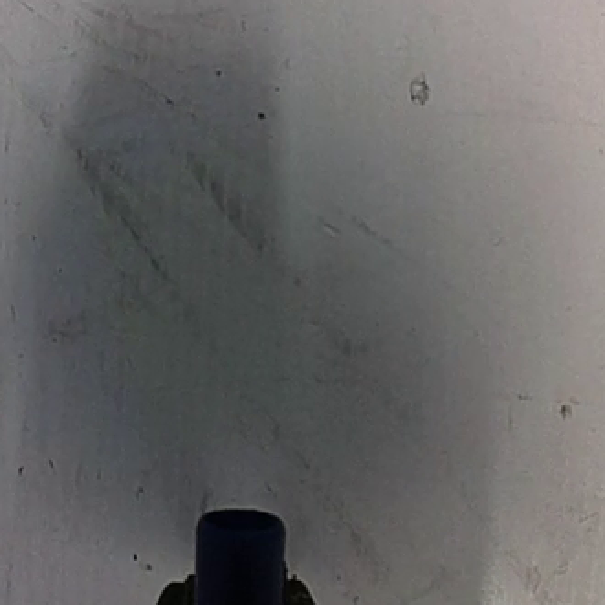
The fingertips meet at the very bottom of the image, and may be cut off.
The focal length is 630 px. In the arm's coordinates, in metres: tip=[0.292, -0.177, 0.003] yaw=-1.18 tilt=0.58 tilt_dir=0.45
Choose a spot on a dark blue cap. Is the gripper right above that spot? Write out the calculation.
Dark blue cap: at (241, 565)
Going straight down, the gripper lands at: (245, 583)
Gap right in the image ≈ 0.001 m
Gap up in the image ≈ 0.015 m
Image right, in the arm's axes = (cos(yaw), sin(yaw)) = (cos(-1.18), sin(-1.18)) = (0.381, -0.925)
Image up, in the arm's axes = (-sin(yaw), cos(yaw)) = (0.925, 0.381)
Move = gap right · image right + gap up · image up = 0.001 · (0.381, -0.925) + 0.015 · (0.925, 0.381) = (0.014, 0.005) m
Goal = tip + move = (0.292, -0.177) + (0.014, 0.005) = (0.306, -0.172) m
Length of the move = √(0.014² + 0.005²) = 0.015 m
Lined up (within 0.02 m)? 0.015 < 0.02, so yes
